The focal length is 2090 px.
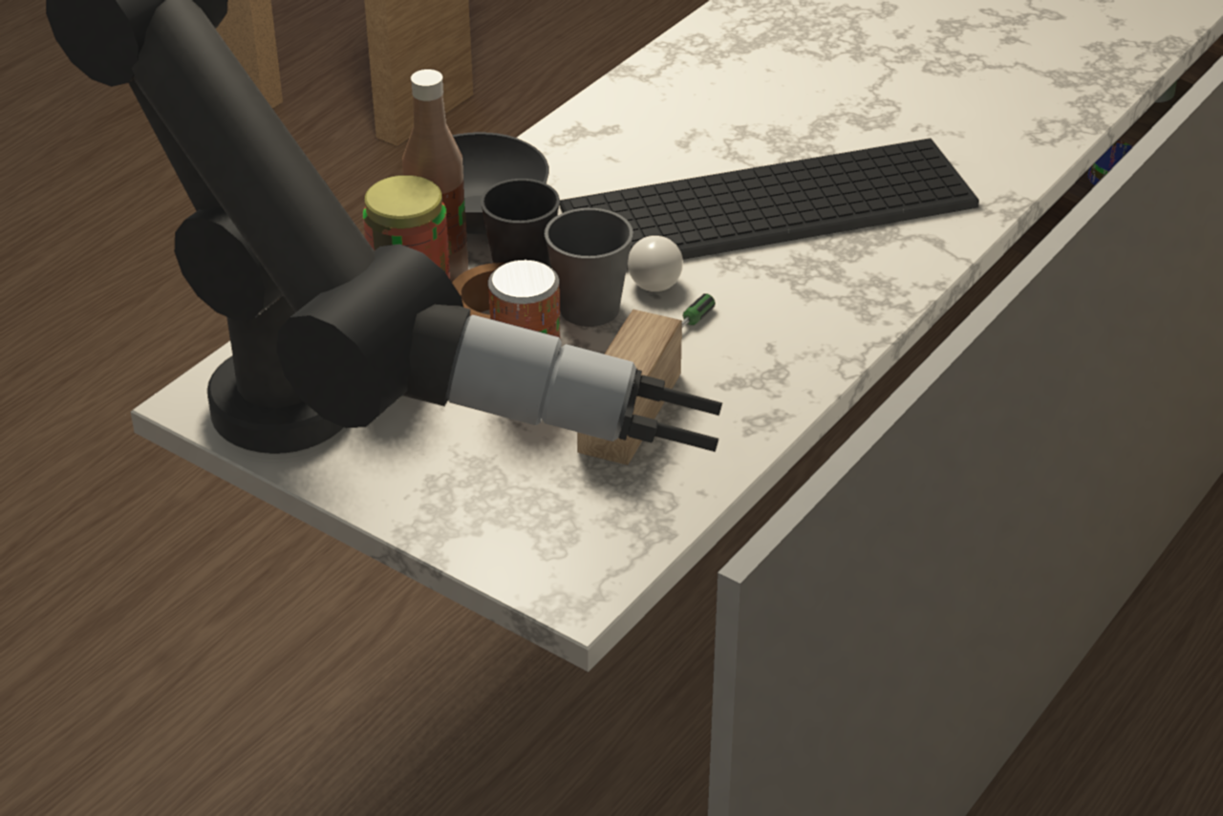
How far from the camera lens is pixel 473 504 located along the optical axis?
1.89 metres

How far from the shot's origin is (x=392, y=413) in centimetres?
199.5

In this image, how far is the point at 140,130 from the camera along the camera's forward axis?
355.2cm

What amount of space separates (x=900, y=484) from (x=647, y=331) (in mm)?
320

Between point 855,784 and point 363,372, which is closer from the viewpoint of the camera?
point 363,372

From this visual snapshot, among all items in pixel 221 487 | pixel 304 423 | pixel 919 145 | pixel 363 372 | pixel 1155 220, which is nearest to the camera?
pixel 363 372

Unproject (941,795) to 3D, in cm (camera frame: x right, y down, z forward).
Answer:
(36.0, 42.2, 228.0)

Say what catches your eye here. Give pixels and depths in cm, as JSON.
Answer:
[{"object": "keyboard", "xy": [790, 199], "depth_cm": 225.0}]

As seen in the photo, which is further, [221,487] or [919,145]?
[221,487]

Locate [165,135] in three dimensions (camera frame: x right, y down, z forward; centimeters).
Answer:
(-38.4, -23.5, 180.2)

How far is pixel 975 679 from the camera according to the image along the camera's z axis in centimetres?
221.7

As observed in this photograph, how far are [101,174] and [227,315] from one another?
1.68 meters

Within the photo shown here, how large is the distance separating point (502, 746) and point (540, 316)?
72.6cm

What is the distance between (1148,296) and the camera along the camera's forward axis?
2.22 meters

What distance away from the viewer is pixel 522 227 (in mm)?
2079

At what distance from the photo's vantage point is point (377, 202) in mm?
2016

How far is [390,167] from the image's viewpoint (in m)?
3.46

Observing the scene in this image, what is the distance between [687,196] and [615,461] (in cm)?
42.7
